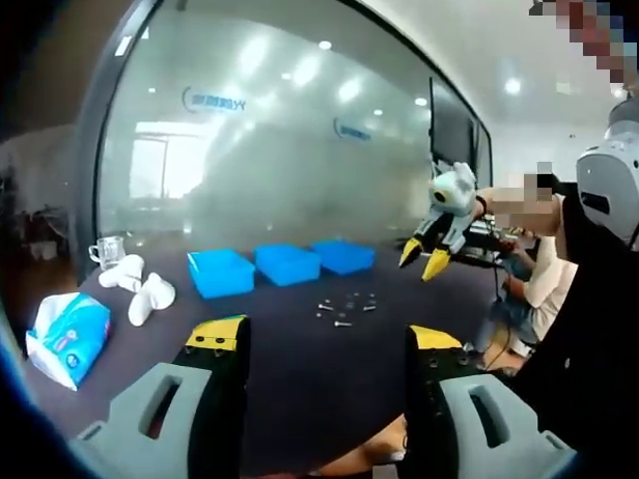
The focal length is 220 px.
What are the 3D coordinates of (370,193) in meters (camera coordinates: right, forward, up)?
(0.262, 1.090, 0.236)

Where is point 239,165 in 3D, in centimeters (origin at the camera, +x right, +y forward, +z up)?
(-28.0, 69.7, 25.3)

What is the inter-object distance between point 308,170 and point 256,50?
56.8 cm

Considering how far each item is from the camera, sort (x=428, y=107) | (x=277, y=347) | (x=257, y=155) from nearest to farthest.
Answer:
(x=277, y=347)
(x=257, y=155)
(x=428, y=107)

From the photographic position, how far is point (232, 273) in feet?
1.286

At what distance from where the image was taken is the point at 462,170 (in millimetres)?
290

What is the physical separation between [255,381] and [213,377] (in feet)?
0.570

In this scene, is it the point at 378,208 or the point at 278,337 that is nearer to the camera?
the point at 278,337

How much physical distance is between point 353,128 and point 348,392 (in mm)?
1036

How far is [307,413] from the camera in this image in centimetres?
15.9

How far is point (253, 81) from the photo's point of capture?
2.093ft

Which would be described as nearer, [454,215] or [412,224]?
[454,215]

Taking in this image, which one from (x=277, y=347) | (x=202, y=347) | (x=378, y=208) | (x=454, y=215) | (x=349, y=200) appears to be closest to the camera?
(x=202, y=347)

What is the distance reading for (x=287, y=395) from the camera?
18.0cm

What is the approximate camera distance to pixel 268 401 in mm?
168

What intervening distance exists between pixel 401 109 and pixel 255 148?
0.988m

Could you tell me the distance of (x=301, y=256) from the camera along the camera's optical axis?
582 millimetres

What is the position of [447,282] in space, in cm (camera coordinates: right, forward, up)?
(33.6, 50.3, -11.8)

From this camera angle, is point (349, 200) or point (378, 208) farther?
point (378, 208)

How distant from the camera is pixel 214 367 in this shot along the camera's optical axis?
0.065 m

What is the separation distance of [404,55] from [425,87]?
1.083ft

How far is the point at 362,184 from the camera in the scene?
1045 millimetres

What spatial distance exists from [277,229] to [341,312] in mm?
536
